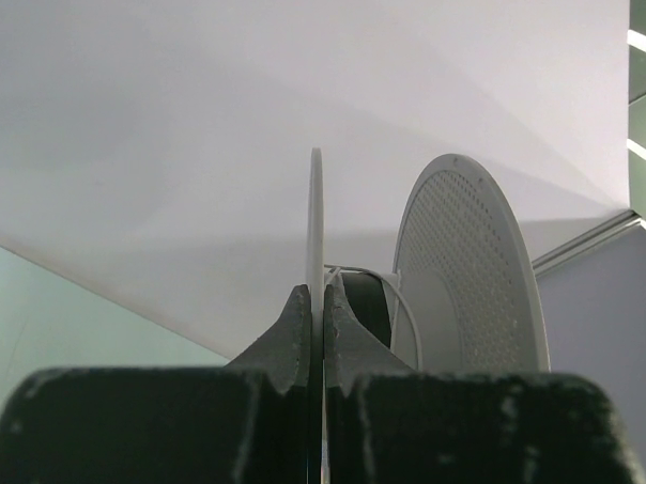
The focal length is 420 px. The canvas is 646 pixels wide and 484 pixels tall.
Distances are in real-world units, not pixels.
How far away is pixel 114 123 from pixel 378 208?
17.10 inches

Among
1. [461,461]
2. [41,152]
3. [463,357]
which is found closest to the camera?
[461,461]

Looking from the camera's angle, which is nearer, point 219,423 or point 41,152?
point 219,423

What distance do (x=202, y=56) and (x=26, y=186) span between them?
30.3 centimetres

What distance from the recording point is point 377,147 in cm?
65.9

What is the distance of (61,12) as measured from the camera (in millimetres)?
445

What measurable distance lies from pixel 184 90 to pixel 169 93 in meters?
0.019

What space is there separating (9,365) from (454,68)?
72.0 centimetres

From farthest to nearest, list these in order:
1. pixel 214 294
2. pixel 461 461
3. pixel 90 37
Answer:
pixel 214 294 > pixel 90 37 > pixel 461 461

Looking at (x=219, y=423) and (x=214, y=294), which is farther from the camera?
(x=214, y=294)

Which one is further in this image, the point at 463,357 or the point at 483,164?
the point at 483,164

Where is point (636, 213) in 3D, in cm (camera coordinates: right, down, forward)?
(73.7, -6.8, 96.8)

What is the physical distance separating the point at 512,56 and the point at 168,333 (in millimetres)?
771

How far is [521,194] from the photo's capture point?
822mm

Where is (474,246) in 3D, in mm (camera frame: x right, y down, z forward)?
(60, 2, 166)

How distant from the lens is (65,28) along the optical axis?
0.456 meters

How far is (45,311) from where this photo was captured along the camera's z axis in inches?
24.22

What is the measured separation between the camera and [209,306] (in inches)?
32.31

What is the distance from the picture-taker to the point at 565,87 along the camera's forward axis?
66.7 cm

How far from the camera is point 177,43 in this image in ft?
1.612

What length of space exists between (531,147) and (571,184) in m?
0.171

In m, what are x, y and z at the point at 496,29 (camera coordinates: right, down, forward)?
(0.238, -0.292, 0.571)

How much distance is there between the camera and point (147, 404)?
0.033 metres
